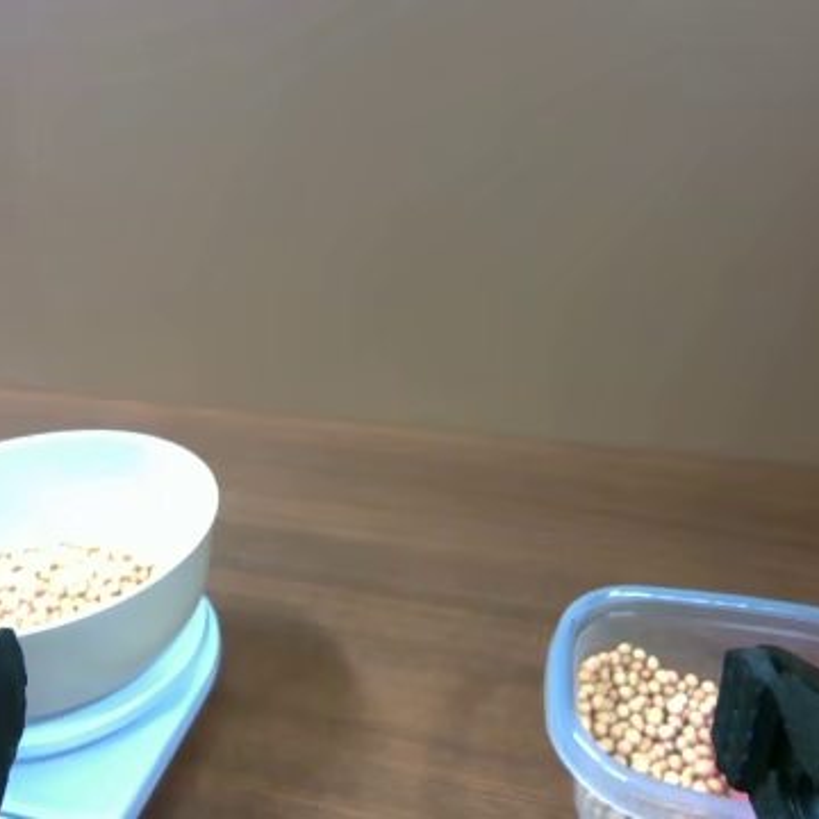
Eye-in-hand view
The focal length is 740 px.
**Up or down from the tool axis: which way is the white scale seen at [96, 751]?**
down

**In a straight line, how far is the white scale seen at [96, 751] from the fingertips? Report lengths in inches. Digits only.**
10.8

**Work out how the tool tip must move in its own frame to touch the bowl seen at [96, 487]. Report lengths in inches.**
left 6.4 / down 5.5 / forward 11.1

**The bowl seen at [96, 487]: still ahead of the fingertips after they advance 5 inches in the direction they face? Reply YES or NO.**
YES

